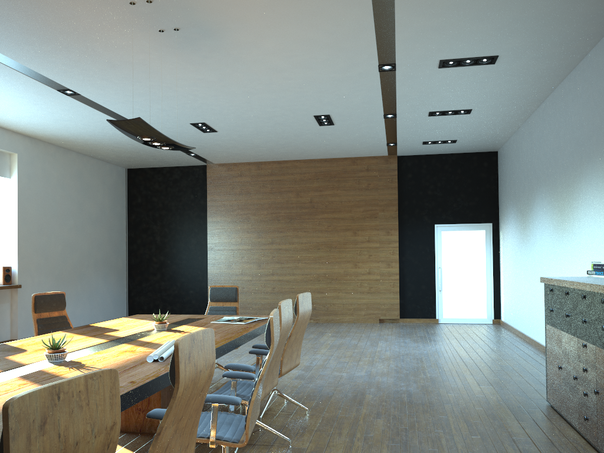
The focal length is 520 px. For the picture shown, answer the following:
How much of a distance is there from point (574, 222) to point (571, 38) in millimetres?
2163

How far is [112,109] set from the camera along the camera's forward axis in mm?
7815

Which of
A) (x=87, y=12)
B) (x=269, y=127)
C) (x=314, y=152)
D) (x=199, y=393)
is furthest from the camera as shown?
(x=314, y=152)

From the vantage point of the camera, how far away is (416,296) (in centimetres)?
1151

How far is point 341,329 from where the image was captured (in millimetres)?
10639

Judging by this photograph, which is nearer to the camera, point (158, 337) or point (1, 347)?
point (1, 347)

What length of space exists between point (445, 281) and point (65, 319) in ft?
26.7

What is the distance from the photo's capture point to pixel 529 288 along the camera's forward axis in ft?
28.6

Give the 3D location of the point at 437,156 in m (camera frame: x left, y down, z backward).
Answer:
(-2.97, -2.08, -11.48)

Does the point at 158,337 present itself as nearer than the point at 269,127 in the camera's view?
Yes

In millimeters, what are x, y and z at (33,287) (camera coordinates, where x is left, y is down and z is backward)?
(4890, 673, -9532)

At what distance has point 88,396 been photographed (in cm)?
145

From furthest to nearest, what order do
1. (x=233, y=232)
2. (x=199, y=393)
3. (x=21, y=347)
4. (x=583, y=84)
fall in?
(x=233, y=232) → (x=583, y=84) → (x=21, y=347) → (x=199, y=393)

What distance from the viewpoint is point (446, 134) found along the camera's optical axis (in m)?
9.69

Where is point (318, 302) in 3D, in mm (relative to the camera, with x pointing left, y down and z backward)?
(-380, 1181, -11810)

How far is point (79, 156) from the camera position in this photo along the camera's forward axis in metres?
11.0

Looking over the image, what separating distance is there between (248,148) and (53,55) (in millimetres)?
5224

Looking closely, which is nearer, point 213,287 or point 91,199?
point 213,287

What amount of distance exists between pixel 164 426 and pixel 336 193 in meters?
9.99

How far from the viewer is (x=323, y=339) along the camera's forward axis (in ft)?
30.6

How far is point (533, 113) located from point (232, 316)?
5.82m

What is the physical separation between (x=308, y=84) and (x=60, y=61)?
2.95 meters

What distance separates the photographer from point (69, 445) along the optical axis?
1.37m
